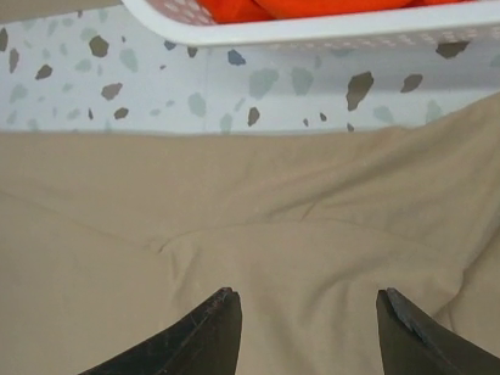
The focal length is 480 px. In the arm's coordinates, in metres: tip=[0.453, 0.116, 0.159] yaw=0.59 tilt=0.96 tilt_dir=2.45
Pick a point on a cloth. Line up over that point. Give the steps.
Cloth: pixel (62, 246)
Going straight down, the gripper lands at: (404, 277)
Gap right in the picture ≈ -0.276 m
Gap up in the picture ≈ 0.021 m
Picture right, in the arm's axes = (cos(yaw), sin(yaw)) = (cos(0.59), sin(0.59)) = (0.831, 0.556)
Picture up, in the arm's axes = (-sin(yaw), cos(yaw)) = (-0.556, 0.831)
Move = gap right * picture right + gap up * picture up = -0.276 * (0.831, 0.556) + 0.021 * (-0.556, 0.831) = (-0.241, -0.136) m
Goal = tip + move = (0.453, 0.116) + (-0.241, -0.136) = (0.212, -0.020) m
Distance to move = sqrt((-0.241)^2 + (-0.136)^2) = 0.277 m
Lined up before the move (within 0.02 m)? 0.277 >= 0.02, so no
